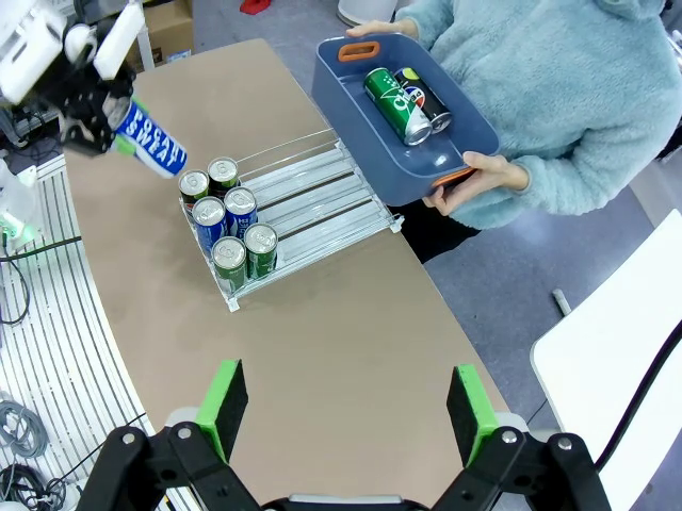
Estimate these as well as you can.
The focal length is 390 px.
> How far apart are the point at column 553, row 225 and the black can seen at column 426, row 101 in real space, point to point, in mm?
The 3D distance between the point at column 553, row 225 and the black can seen at column 426, row 101 comes to 1914mm.
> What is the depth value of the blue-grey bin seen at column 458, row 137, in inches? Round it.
Seen from the camera, the blue-grey bin seen at column 458, row 137 lies at a depth of 23in.
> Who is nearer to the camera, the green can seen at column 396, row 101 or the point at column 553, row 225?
Between the green can seen at column 396, row 101 and the point at column 553, row 225, the one closer to the camera is the green can seen at column 396, row 101.
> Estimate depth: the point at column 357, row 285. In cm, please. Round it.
From where the picture was taken, the point at column 357, row 285 is about 72cm away.
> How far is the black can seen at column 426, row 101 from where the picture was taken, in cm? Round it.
The black can seen at column 426, row 101 appears at a camera distance of 56cm.
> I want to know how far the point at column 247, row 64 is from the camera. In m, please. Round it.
Looking through the camera, the point at column 247, row 64 is about 0.89m away.
